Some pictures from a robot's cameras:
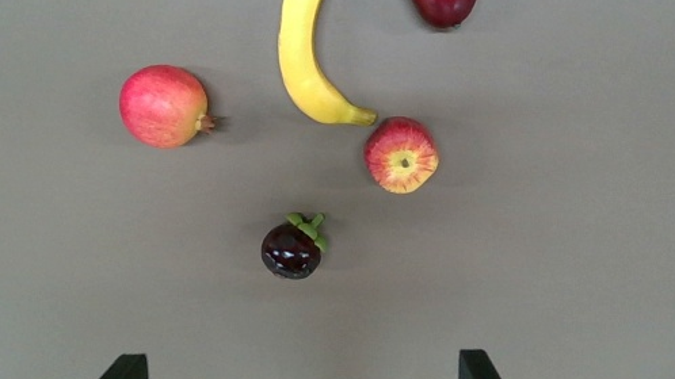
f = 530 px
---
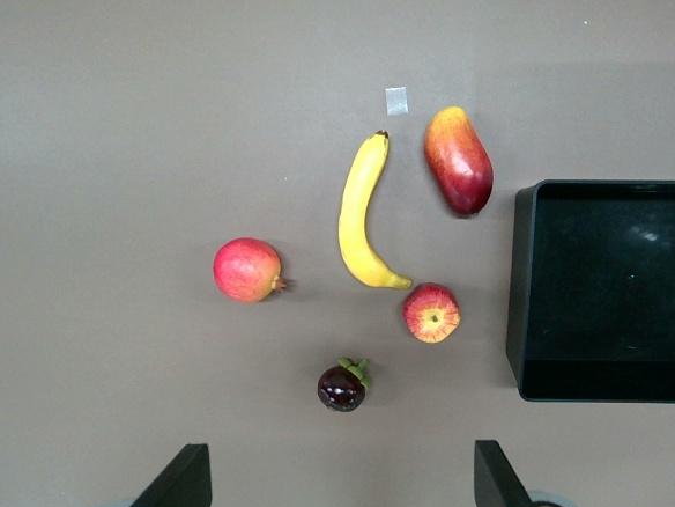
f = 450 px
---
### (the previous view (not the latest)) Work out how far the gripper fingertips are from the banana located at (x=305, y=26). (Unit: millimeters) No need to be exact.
358 millimetres away.

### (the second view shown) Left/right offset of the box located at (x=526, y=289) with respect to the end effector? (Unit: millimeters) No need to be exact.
It comes to 175 millimetres right.

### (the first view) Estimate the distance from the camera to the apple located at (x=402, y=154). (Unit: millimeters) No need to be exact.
Depth: 477 millimetres.

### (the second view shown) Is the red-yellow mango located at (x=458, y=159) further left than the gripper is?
No

